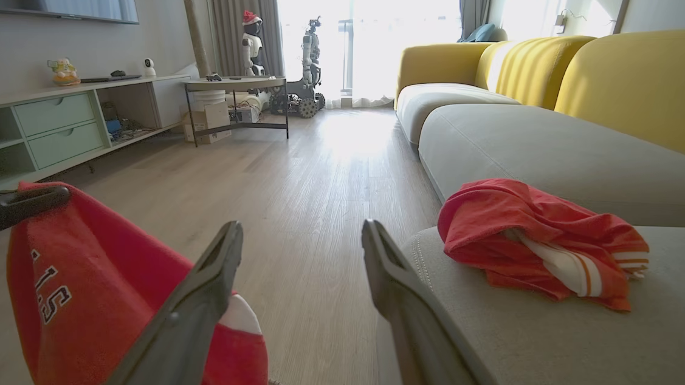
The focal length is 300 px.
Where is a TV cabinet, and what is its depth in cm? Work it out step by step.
Location: (45, 126)
Opposite edges: (45, 89), (57, 172)
Size in pixels = √((57 - 45)² + (172 - 89)²) = 84 px
Physical size ≈ 41.0 cm
Depth = focal length × physical size / size in pixels = 300 × 41.0 / 84 = 146.4 cm
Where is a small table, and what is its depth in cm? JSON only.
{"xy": [236, 84], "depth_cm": 216.0}
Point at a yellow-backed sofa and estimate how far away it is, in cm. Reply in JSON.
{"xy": [628, 78], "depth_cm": 103.5}
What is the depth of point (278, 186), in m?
1.607
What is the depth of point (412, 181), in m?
1.567
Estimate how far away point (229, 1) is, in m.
3.717
